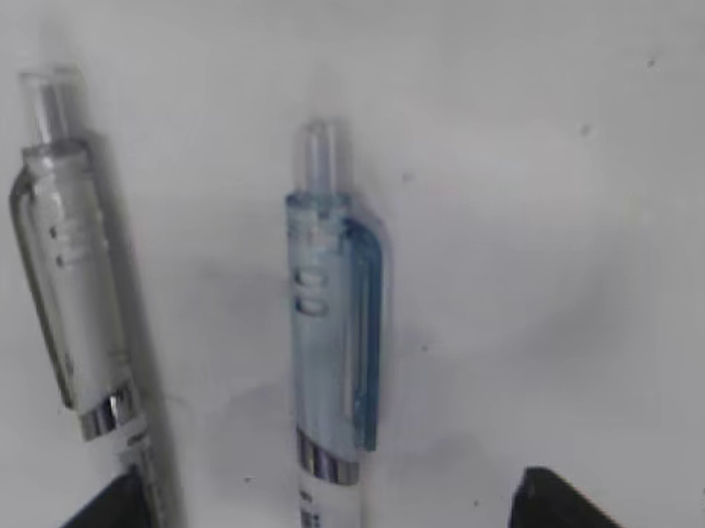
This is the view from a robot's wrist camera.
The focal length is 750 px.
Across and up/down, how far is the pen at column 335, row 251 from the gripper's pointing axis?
right by 0.2 centimetres; up by 3.5 centimetres
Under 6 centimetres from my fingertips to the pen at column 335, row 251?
yes
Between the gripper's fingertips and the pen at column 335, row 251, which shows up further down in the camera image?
the gripper's fingertips
